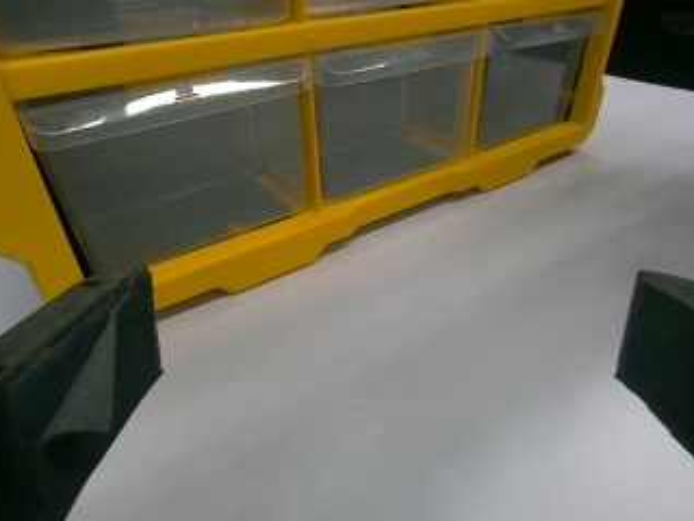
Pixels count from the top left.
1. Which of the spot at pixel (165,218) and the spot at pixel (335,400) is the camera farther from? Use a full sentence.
In this photo, of the spot at pixel (165,218) and the spot at pixel (335,400), the more distant one is the spot at pixel (165,218).
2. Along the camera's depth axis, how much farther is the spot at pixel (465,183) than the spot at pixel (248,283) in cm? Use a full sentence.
The spot at pixel (465,183) is more remote from the camera than the spot at pixel (248,283) by 7.1 centimetres.
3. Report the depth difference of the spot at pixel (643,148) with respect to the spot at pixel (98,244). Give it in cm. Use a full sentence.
The additional distance from the camera to the spot at pixel (643,148), beyond the spot at pixel (98,244), is 19.1 centimetres.
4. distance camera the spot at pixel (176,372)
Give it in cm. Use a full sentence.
From the lens, the spot at pixel (176,372) is about 19.9 centimetres away.
